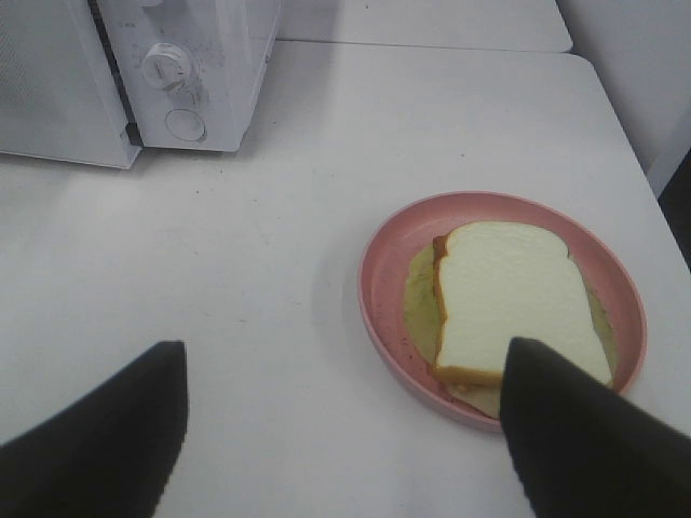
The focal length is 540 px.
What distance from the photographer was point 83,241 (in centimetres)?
46.9

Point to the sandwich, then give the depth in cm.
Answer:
(507, 302), 37.2 cm

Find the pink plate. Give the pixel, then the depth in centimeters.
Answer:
(380,254), 44.2 centimeters

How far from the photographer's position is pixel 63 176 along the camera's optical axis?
0.522m

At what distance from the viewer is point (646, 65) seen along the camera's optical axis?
58.9cm

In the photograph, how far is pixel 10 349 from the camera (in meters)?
0.399

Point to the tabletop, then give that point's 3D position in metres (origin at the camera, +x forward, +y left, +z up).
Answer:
[323,161], at (0.545, 0.022, 0.078)

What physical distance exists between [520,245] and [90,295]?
0.337 metres

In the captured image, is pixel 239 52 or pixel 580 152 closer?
pixel 239 52

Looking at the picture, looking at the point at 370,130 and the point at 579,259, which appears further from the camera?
the point at 370,130

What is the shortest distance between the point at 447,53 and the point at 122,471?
677 mm

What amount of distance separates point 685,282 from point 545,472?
42.9cm

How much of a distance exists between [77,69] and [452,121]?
0.370 meters

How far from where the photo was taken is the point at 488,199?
47.2 centimetres

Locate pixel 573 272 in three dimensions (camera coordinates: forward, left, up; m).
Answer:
(0.389, -0.164, -0.025)

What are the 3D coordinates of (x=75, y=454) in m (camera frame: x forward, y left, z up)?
(0.074, 0.036, -0.029)

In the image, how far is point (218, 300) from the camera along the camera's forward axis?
430mm

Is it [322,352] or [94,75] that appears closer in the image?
[322,352]

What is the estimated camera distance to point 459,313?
14.45 inches

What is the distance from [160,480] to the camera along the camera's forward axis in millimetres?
103
